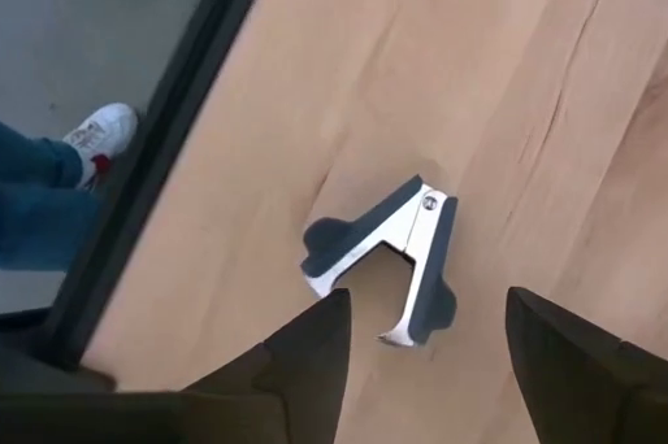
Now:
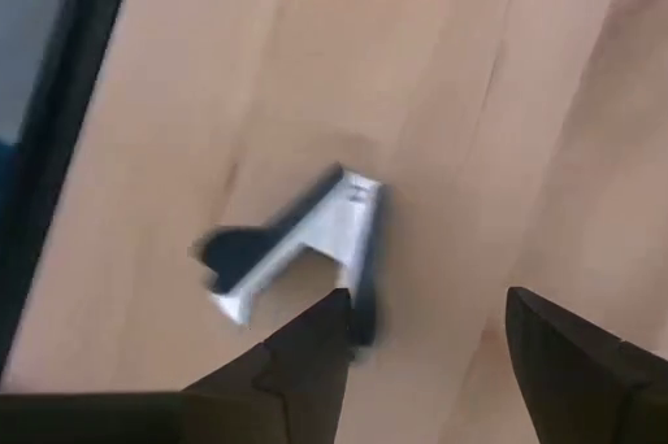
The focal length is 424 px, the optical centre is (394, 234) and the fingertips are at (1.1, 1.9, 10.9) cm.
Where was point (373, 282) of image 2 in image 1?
[441, 280]
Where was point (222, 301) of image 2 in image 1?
[312, 283]
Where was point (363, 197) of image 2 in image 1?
[436, 208]
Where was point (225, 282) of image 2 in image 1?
[317, 267]
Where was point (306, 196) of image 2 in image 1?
[390, 201]
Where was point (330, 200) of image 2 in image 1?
[410, 207]
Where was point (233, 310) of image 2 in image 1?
[320, 292]
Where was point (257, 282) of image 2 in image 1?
[343, 270]
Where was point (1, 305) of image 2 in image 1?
[93, 287]
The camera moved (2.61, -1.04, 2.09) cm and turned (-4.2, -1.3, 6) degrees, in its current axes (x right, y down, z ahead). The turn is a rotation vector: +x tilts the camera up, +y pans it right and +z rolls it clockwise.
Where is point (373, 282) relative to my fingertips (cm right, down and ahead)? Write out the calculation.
Same point in image 1: (441, 280)
Lens distortion: small
Without the rotation = (441, 280) rotated by (4.2, 1.3, -6) degrees = (453, 243)
Parallax in x = 453 - 373 = 80 px
Pixels from centre = 453 - 394 = 59 px
Depth = (focal length * move right - pixels from centre * move ahead) / parallax = (424 * 2.61 - 59 * 2.09) / 80 = (1106.64 - 123.31) / 80 = 983.33 / 80 = 12.3 cm
Right of the camera = (x - centre x) * depth / focal length = (373 - 394) * 12.3 / 424 = -0.6 cm
Down from the camera = (y - centre y) * depth / focal length = (282 - 234) * 12.3 / 424 = 1.4 cm
Offset = (right, down, depth) - fingertips = (-0.6, 1.4, 12.3) - (1.1, 1.9, 10.9) = (-1.7, -0.5, 1.4) cm
Between the fingers? maybe
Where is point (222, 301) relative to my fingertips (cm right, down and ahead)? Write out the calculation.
Same point in image 1: (312, 283)
Lens distortion: small
Without the rotation = (312, 283) rotated by (4.2, 1.3, -6) degrees = (326, 259)
Parallax in x = 326 - 222 = 104 px
Pixels from centre = 326 - 394 = -68 px
Depth = (focal length * move right - pixels from centre * move ahead) / parallax = (424 * 2.61 - (-68) * 2.09) / 104 = (1106.64 - (-142.12)) / 104 = 1248.76 / 104 = 12.0 cm
Right of the camera = (x - centre x) * depth / focal length = (222 - 394) * 12.0 / 424 = -4.9 cm
Down from the camera = (y - centre y) * depth / focal length = (301 - 234) * 12.0 / 424 = 1.9 cm
Offset = (right, down, depth) - fingertips = (-4.9, 1.9, 12.0) - (1.1, 1.9, 10.9) = (-6.0, 0.0, 1.1) cm
Between the fingers? no
